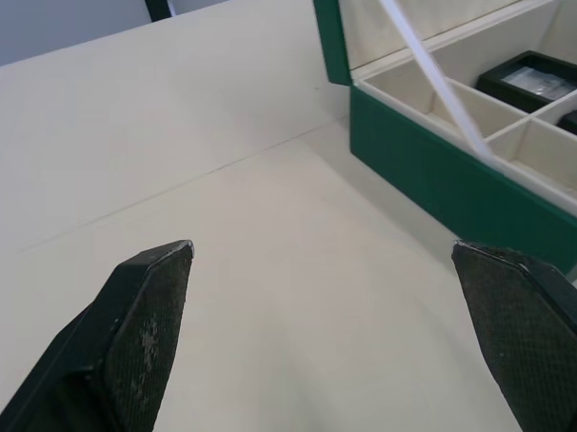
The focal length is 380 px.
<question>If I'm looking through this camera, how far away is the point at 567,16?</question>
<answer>31 cm from the camera.</answer>
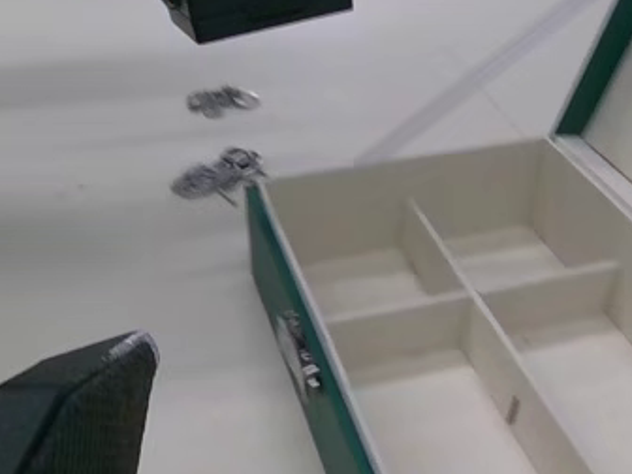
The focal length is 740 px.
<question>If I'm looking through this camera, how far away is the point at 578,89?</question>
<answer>39 cm from the camera.</answer>
